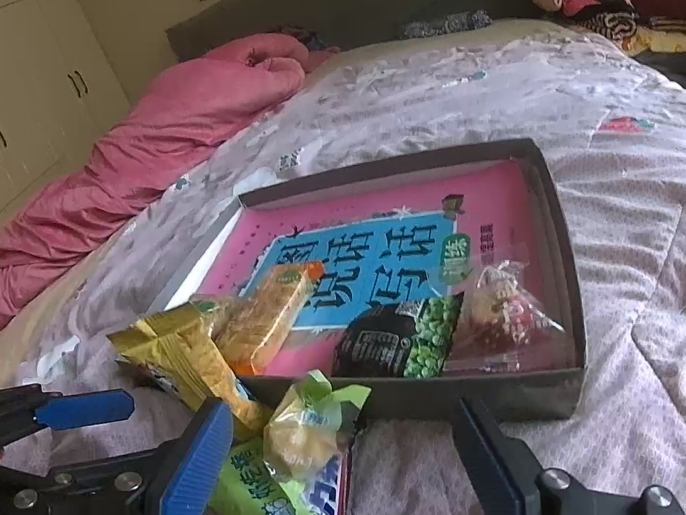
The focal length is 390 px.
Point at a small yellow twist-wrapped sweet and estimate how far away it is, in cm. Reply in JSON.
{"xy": [297, 437], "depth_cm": 15.2}
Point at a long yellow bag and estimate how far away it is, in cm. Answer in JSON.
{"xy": [188, 360], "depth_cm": 13.9}
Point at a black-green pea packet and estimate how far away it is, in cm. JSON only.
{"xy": [398, 343], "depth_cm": 17.7}
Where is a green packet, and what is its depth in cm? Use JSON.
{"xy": [266, 503], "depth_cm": 13.4}
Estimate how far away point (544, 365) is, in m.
0.14
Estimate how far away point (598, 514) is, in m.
0.06
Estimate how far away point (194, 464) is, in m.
0.08
